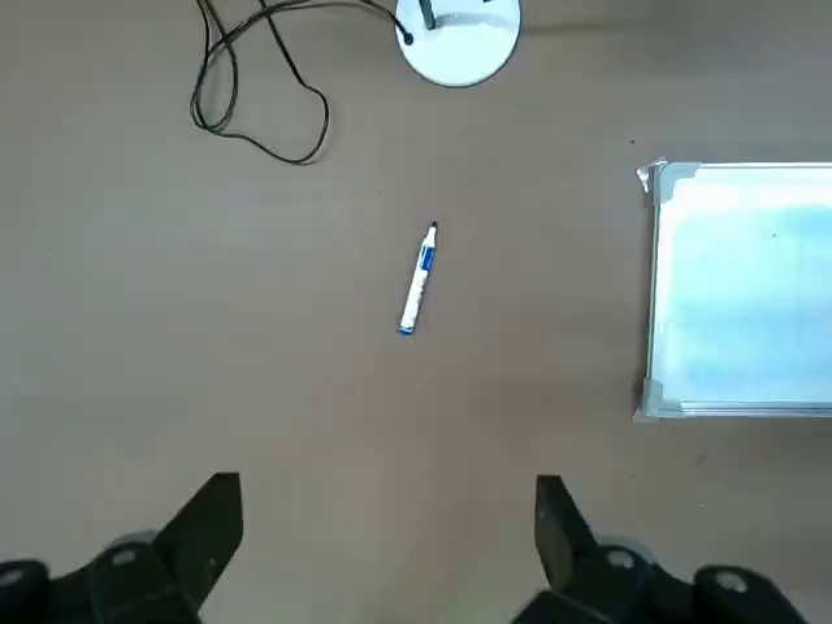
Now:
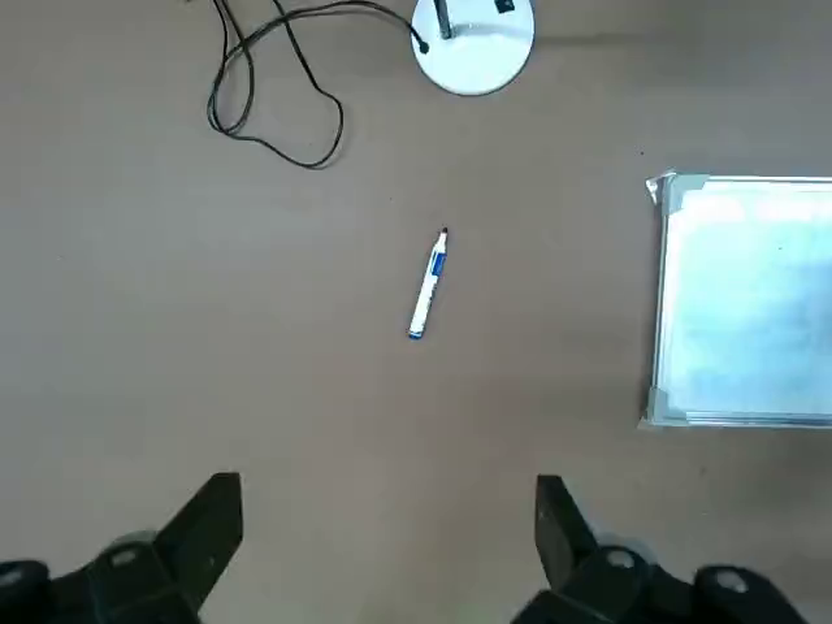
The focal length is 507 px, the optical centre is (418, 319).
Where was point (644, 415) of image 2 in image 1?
[638, 407]
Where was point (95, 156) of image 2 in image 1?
[79, 157]
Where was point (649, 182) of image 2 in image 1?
[639, 171]
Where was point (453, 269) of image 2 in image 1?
[443, 264]
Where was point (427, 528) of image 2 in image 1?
[422, 524]
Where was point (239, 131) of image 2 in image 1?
[224, 129]
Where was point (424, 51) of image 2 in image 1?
[408, 42]
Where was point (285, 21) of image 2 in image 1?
[267, 15]
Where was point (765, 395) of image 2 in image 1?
[760, 385]
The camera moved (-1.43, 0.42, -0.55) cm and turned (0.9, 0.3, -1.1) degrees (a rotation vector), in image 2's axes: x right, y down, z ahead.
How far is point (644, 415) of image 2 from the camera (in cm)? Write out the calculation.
In image 1: (638, 407)
Lens distortion: small
Corrected for the turn = (638, 407) rotated by (-0.9, -0.3, 1.1) degrees = (634, 419)
Parallax in x = 634 − 644 = -10 px
Pixels from centre = 634 − 418 = 216 px
Depth = (focal length × move right − pixels from centre × move ahead) / parallax = (507 × (-1.43) − 216 × (-0.55)) / (-10) = (-725.01 − (-118.8)) / (-10) = -606.21 / (-10) = 60.6 cm
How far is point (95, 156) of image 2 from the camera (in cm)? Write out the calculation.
In image 1: (79, 157)
Lens distortion: small
Corrected for the turn = (79, 157) rotated by (-0.9, -0.3, 1.1) degrees = (80, 159)
Parallax in x = 80 − 95 = -15 px
Pixels from centre = 80 − 418 = -338 px
Depth = (focal length × move right − pixels from centre × move ahead) / parallax = (507 × (-1.43) − (-338) × (-0.55)) / (-15) = (-725.01 − 185.9) / (-15) = -910.91 / (-15) = 60.7 cm
